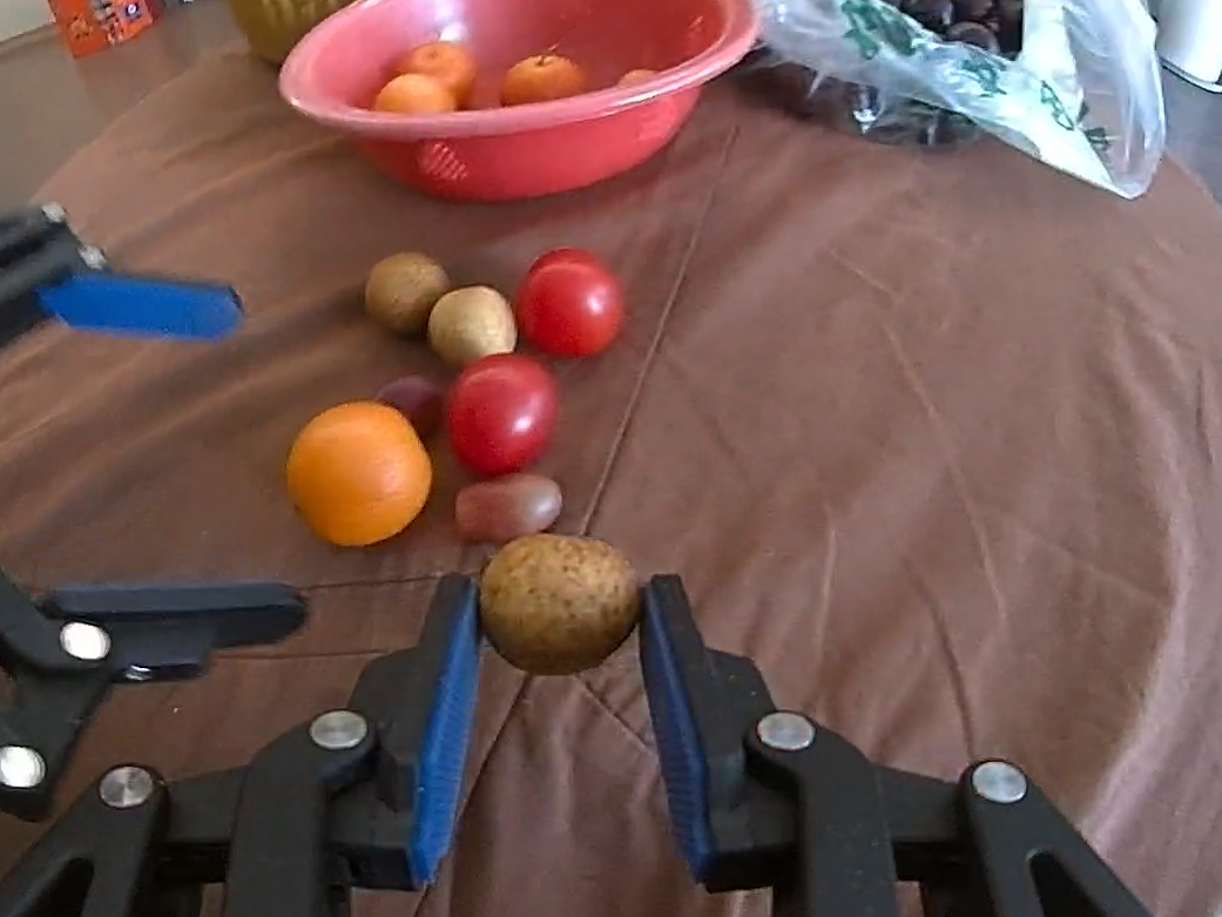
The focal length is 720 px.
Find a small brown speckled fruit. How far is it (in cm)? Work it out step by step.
Position in the image: (558, 604)
Endpoints: (480, 604), (637, 604)
Size in pixels = 637 - 480 = 157 px
Real size: about 2.6 cm
Depth = focal length * real size / size in pixels = 720 * 2.6 / 157 = 11.9 cm
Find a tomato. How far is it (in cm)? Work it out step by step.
Position in the image: (499, 408)
Endpoints: (492, 355), (511, 472)
Size in pixels = sqrt((511 - 492)^2 + (472 - 355)^2) = 119 px
Real size: about 3.0 cm
Depth = focal length * real size / size in pixels = 720 * 3.0 / 119 = 18.2 cm
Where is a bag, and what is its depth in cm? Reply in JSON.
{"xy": [1080, 95], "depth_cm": 26.1}
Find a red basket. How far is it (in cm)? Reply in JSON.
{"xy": [611, 9], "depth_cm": 31.4}
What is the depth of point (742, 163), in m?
0.270
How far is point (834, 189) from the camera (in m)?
0.255
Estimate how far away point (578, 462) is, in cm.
19.2
